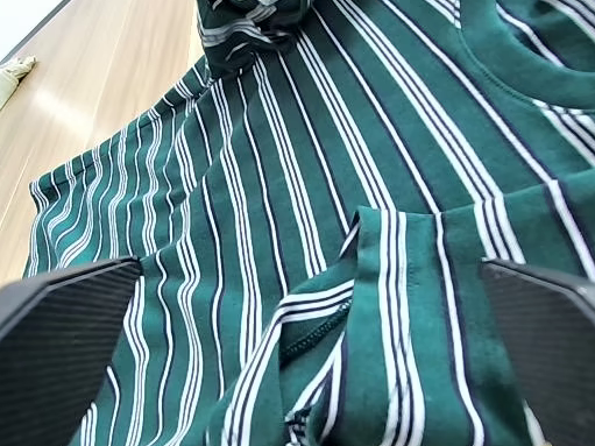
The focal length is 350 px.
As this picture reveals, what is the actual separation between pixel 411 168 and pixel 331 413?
0.102 meters

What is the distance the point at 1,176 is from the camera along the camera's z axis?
43.4cm

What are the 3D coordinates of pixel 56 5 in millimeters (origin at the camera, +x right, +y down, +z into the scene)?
(-511, -462, 760)

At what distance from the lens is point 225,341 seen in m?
0.161

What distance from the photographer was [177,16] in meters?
0.374

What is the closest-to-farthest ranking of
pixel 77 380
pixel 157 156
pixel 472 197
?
pixel 77 380 → pixel 472 197 → pixel 157 156

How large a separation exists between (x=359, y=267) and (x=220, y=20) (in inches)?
7.93

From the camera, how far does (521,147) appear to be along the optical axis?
0.434 feet

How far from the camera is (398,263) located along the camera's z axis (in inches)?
5.09

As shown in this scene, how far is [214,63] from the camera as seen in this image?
25.8cm

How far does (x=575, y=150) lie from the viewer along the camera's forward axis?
0.122 meters

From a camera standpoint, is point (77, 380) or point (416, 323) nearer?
point (77, 380)

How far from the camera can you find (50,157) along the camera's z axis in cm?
38.1

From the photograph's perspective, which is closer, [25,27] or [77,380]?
[77,380]

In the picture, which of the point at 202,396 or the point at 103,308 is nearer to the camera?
the point at 103,308

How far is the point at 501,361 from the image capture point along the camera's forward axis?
10.4 centimetres

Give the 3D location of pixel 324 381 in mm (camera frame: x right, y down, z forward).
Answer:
(9, 52, 114)

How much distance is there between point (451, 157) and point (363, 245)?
53 millimetres

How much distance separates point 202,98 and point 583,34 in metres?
0.230

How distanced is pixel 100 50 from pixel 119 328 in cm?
49.1

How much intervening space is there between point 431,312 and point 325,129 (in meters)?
0.112

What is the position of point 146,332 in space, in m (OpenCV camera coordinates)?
(-0.081, 0.059, 0.190)

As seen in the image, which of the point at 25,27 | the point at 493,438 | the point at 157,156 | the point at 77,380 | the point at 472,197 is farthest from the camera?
the point at 25,27
